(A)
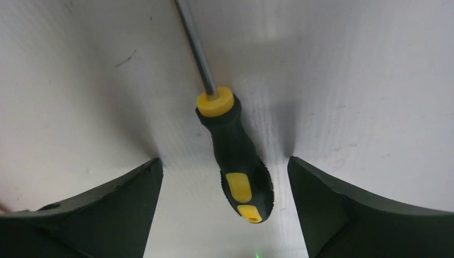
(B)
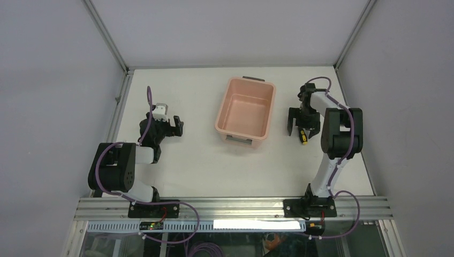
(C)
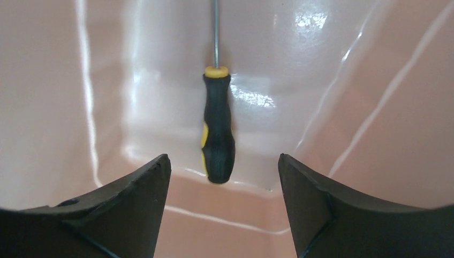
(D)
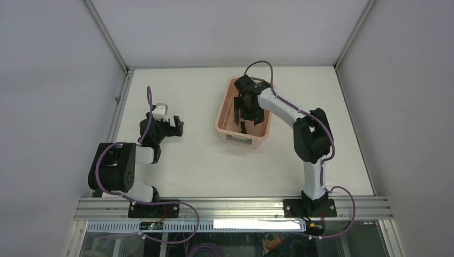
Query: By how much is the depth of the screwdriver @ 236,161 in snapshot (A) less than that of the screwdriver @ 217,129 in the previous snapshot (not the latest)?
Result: 2.8 inches
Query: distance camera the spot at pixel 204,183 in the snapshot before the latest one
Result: 9.6 inches
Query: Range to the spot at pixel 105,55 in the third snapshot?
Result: 6.2 inches
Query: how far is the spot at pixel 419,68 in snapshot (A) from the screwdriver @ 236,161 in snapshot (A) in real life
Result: 3.9 inches
